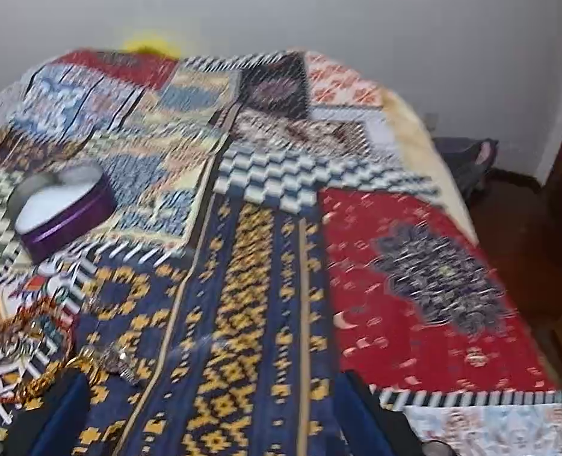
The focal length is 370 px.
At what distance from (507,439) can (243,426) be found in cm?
13.9

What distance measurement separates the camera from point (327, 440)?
0.445 feet

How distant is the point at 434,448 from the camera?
0.071 metres

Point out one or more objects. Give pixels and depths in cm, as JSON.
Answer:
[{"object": "jewelry", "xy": [27, 351], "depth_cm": 15.1}]

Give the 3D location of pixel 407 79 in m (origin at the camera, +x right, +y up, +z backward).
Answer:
(0.561, 0.644, -1.452)

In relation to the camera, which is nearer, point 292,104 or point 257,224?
point 257,224

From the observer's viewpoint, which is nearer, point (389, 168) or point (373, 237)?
point (373, 237)

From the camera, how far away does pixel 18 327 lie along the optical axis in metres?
0.163

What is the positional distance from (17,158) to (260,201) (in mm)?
400

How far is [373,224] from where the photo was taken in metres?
0.297

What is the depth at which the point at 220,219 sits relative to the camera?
0.262 m

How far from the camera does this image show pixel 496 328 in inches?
8.41

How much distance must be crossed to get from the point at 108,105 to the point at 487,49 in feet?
5.235

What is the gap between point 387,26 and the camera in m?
1.305

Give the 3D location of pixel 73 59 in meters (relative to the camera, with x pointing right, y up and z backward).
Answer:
(-0.392, 0.358, -0.612)

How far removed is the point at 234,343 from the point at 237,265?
0.206 feet

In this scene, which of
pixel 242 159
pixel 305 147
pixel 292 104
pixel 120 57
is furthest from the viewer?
pixel 120 57

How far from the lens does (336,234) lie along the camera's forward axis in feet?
0.924
